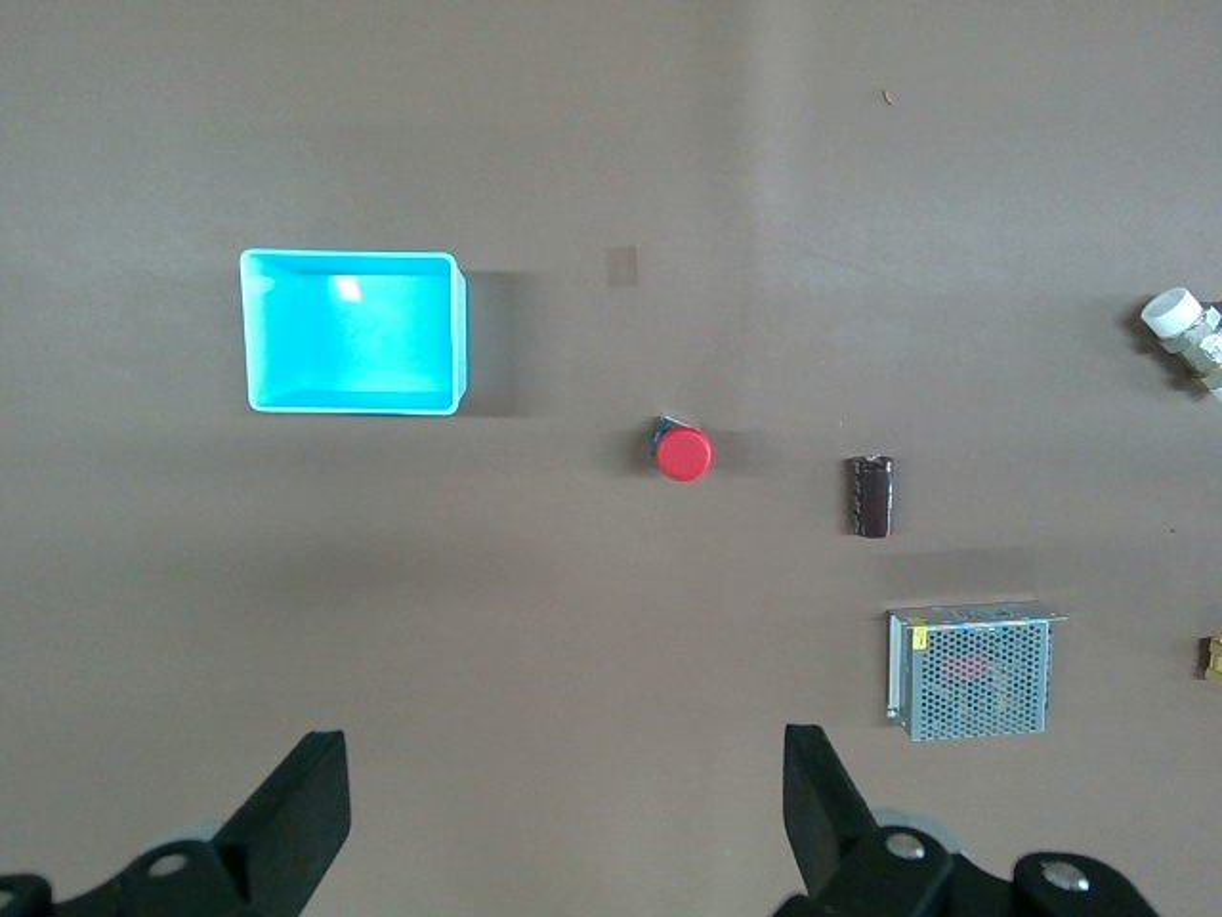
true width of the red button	3.8 centimeters
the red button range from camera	51.3 centimeters
